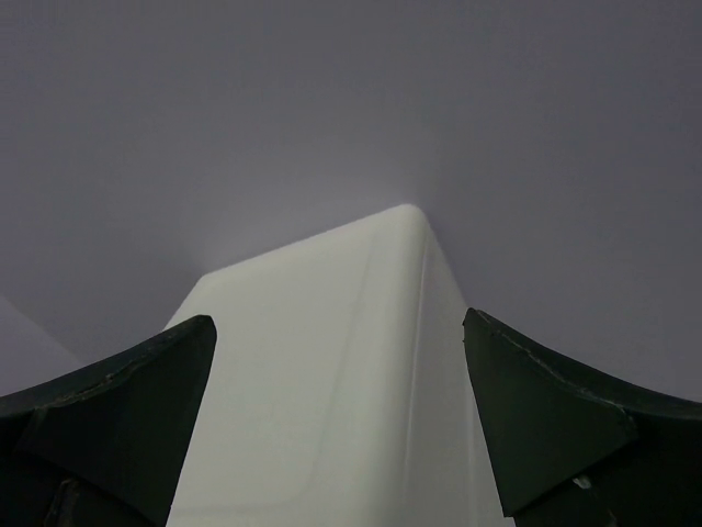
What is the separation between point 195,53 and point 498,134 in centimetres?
29.3

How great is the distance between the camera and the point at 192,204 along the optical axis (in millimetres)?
516

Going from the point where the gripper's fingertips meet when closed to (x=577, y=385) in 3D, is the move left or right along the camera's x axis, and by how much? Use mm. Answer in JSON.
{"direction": "right", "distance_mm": 48}

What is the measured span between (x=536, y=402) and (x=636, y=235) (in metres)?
0.444

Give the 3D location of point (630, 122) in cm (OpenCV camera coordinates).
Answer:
(24.4, -12.7, 37.8)

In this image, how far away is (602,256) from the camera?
1.542 feet

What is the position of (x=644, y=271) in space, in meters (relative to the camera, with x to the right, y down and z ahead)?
(0.321, 0.006, 0.472)

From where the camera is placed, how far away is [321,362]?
0.326 metres

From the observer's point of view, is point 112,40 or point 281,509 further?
point 112,40

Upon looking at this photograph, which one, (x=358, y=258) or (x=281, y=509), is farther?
(x=358, y=258)

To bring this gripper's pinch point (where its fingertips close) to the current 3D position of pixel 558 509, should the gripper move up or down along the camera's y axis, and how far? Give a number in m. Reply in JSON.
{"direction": "down", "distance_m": 0.027}

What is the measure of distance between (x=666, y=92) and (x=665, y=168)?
0.238 feet

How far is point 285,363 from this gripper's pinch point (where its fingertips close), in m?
0.211

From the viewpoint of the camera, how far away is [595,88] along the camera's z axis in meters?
0.367

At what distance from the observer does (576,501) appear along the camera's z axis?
0.075 m

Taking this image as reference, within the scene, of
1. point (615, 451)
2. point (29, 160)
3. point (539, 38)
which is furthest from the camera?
point (29, 160)

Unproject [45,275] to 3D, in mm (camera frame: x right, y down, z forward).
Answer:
(-452, 12, 629)

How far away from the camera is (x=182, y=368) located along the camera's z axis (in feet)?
0.397

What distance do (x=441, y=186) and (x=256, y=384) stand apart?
26.8 cm

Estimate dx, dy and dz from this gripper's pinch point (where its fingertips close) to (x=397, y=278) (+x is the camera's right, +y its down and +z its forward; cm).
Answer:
(4.2, -0.9, 21.6)

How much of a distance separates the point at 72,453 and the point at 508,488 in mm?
97

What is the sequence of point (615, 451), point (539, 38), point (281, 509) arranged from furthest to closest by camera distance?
point (539, 38), point (281, 509), point (615, 451)

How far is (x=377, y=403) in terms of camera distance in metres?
0.267

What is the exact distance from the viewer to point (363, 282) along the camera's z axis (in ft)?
1.272

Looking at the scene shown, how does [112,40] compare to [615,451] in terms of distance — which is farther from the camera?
[112,40]

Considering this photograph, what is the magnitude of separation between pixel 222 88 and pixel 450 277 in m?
0.309

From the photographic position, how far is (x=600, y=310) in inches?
20.27
